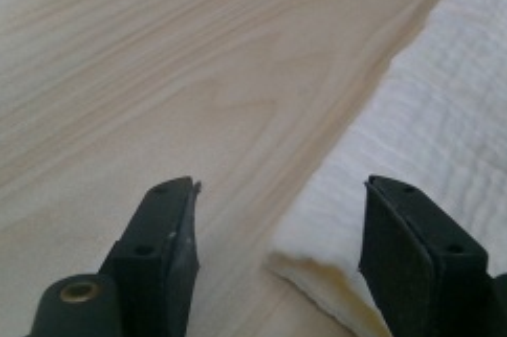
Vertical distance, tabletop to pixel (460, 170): 0.0 inches
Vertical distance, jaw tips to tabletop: 1.2 inches
